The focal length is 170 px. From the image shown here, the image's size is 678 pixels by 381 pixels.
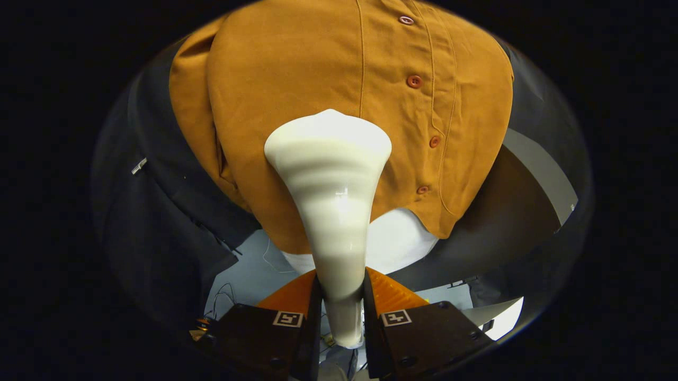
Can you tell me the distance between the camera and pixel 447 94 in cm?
12.0

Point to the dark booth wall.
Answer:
(153,211)

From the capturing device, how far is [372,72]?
0.104 meters

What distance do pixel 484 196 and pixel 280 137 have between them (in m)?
0.307

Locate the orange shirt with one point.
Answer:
(296,69)

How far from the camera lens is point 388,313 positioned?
0.214 feet

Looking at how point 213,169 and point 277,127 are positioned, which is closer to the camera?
point 277,127

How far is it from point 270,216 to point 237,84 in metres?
0.157

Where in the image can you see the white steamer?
(331, 201)

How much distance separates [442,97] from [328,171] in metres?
0.143

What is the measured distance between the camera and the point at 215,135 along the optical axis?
12.5cm

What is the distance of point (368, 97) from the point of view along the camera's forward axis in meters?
0.124

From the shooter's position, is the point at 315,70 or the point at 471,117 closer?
the point at 315,70

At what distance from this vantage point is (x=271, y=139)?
0.408 ft

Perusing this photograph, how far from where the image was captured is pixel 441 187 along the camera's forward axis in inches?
8.34

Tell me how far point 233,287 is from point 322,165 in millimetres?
1124

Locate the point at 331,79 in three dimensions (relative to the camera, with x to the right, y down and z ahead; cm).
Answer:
(-0.9, -10.8, 10.7)

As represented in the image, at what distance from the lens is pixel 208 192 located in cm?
59.4

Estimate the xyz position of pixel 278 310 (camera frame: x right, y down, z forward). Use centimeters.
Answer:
(-3.3, 6.8, 6.7)

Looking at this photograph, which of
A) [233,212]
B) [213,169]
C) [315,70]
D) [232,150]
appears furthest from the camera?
[233,212]
